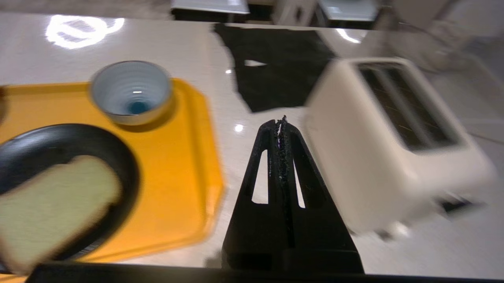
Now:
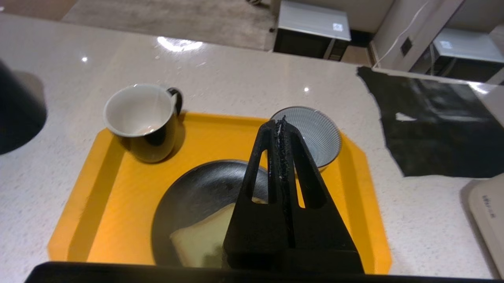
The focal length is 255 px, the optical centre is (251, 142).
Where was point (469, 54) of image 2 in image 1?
[354, 16]
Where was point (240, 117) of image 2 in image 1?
[74, 82]
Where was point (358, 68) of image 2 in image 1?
[214, 25]
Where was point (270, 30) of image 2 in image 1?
[170, 12]
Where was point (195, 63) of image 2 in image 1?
[24, 35]
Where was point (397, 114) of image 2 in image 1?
[248, 61]
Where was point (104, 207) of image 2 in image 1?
out of view
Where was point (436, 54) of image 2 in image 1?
[326, 18]
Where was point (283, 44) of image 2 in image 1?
hidden
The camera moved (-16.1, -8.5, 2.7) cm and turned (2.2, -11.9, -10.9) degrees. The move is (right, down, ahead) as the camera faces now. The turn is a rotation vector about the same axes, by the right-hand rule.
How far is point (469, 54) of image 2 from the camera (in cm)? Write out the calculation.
Match in image 1: (354, 16)
Lens distortion: too large to triangulate
Depth ≈ 166.6 cm
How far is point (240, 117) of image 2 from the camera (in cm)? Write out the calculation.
Match in image 1: (74, 82)
Lens distortion: small
With the camera's turn undone = (74, 82) rotated by (-2.2, 11.9, 10.9) degrees = (156, 74)
Disparity in x = 156 - 240 = -84 px
Pixels from centre = 156 - 251 = -95 px
Depth = (focal length × move right - pixels from centre × move ahead) / disparity = (255 × (-16.1) - (-95) × 2.7) / (-84) = (-4105.5 - (-256.5)) / (-84) = -3849 / (-84) = 45.8 cm
